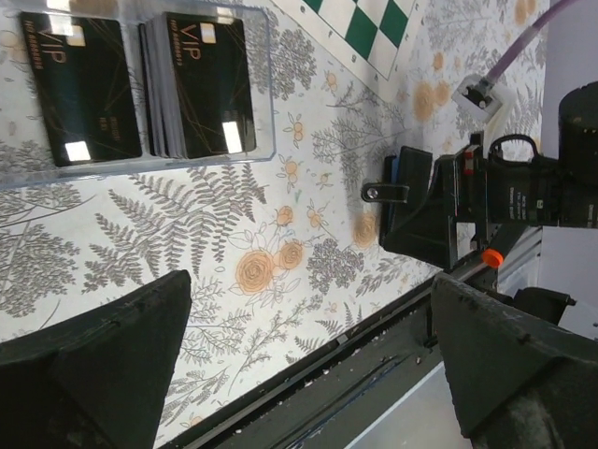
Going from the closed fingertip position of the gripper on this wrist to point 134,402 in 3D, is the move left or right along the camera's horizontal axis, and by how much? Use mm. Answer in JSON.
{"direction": "left", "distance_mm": 46}

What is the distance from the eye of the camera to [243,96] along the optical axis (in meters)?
0.274

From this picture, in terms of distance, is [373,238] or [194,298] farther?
[373,238]

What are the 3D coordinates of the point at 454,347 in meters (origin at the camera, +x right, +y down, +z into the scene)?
(0.048, 0.038, 0.121)

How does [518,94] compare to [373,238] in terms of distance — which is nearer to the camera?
[373,238]

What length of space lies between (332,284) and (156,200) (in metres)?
0.209

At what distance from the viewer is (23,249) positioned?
24.7 cm

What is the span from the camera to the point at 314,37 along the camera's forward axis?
0.357 metres

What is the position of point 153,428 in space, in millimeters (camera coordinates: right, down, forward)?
(-42, 60, 117)

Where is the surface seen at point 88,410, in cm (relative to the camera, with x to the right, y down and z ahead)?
(-4.3, 3.8, 8.3)

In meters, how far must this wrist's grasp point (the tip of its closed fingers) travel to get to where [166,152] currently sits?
0.167

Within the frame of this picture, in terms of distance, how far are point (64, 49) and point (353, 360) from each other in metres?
0.406

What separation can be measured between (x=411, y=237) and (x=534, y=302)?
255 millimetres

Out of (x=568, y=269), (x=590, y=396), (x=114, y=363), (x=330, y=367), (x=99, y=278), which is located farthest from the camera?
(x=568, y=269)

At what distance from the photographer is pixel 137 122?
0.907ft

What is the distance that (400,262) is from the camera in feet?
1.643

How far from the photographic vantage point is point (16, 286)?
0.812 feet

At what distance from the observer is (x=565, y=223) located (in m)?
0.327

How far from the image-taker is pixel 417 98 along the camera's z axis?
1.535ft

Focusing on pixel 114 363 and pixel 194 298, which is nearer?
pixel 114 363

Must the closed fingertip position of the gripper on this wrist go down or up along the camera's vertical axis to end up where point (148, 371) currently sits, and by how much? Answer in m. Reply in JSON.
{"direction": "down", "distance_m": 0.021}

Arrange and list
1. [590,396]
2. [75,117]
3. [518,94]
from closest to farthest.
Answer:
[590,396] → [75,117] → [518,94]

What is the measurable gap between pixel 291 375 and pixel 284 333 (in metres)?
0.052

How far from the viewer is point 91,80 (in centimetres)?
25.1

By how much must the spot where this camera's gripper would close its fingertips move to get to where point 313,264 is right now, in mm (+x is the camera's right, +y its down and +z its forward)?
(12, 20, 256)

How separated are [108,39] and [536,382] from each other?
11.14 inches

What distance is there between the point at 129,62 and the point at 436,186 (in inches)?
9.96
